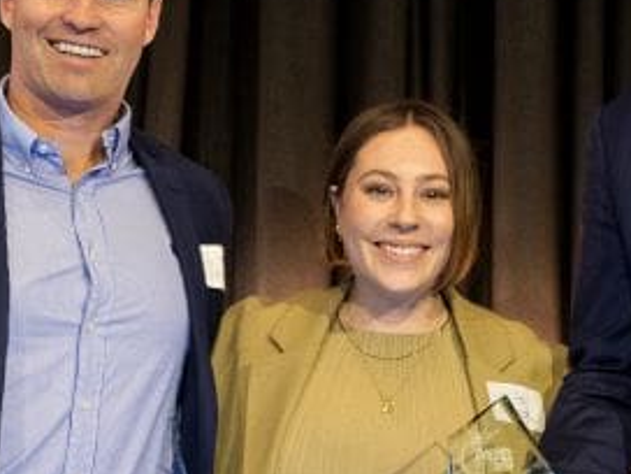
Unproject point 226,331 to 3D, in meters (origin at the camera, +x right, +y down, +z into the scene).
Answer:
(-0.13, 0.14, 2.82)

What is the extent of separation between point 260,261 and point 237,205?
14 cm

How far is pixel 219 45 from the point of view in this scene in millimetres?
3757

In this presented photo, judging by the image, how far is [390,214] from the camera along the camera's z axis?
2.72 m

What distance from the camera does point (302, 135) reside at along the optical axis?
3.61 meters

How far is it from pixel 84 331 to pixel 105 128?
0.32 m

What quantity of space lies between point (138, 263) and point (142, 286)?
1.5 inches

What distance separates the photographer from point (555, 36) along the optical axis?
362cm

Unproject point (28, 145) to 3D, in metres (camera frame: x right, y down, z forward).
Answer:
(-0.38, -0.12, 2.48)

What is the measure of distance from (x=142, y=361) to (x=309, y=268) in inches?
48.1

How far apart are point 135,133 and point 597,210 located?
71cm

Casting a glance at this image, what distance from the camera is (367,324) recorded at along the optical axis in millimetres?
2796

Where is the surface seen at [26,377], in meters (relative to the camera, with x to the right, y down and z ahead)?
(-0.36, 0.18, 2.36)

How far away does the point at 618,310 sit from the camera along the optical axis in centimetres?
238

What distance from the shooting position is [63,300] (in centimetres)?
240

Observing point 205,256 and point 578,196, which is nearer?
point 205,256

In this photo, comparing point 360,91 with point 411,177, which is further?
point 360,91

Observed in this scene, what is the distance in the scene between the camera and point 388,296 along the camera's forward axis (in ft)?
9.02

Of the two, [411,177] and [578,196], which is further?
[578,196]

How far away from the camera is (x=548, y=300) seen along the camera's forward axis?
141 inches

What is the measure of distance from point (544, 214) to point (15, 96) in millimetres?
1371
